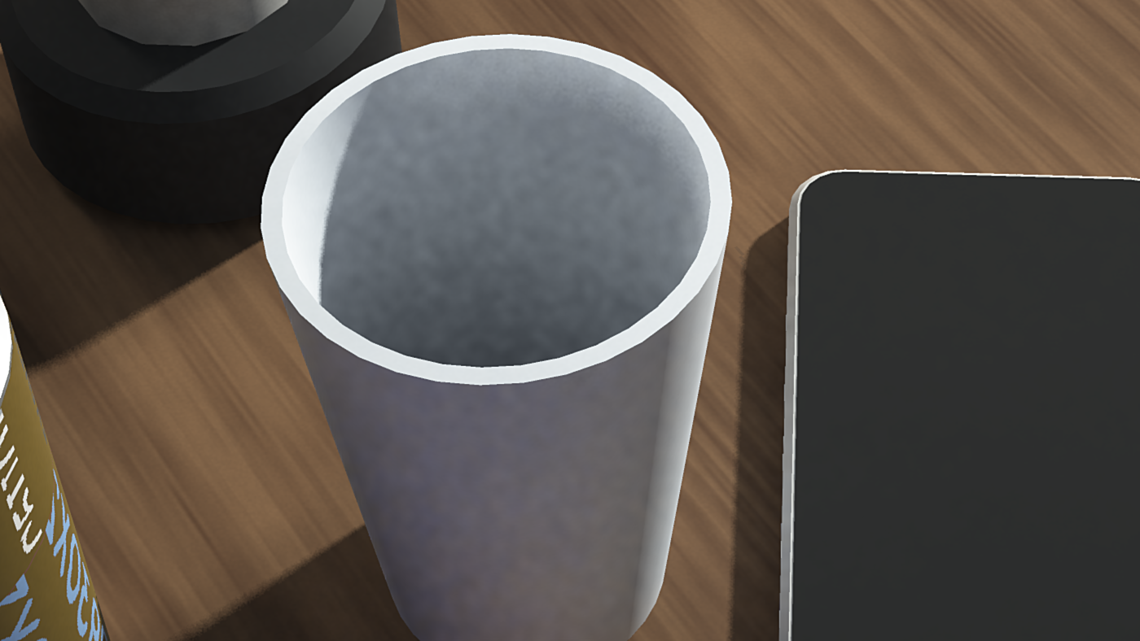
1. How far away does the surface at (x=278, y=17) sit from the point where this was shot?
48.2 cm
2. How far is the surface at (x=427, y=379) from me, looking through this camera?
35.6 cm
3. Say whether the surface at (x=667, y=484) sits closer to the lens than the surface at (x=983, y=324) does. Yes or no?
yes
